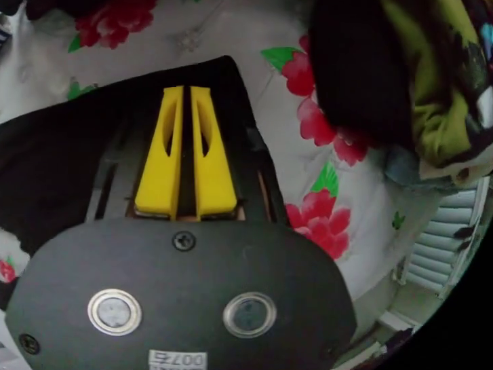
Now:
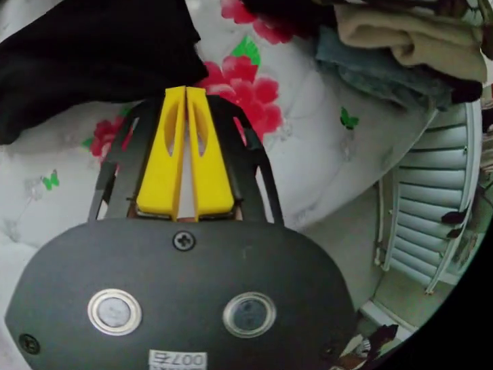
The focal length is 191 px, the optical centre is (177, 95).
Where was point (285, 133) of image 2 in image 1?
[348, 253]
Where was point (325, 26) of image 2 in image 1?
[401, 146]
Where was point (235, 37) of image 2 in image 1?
[316, 164]
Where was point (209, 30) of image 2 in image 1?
[287, 161]
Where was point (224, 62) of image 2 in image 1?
[304, 200]
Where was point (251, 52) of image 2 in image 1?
[331, 183]
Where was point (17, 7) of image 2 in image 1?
[9, 86]
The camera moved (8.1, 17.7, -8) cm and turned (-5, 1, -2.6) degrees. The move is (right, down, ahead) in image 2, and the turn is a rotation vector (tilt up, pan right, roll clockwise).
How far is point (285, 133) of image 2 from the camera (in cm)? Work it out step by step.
In image 1: (348, 253)
Lens distortion: too large to triangulate
Estimated depth ~ 25.6 cm
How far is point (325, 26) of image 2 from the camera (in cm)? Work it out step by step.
In image 1: (401, 146)
Lens distortion: too large to triangulate
Estimated depth ~ 22.9 cm
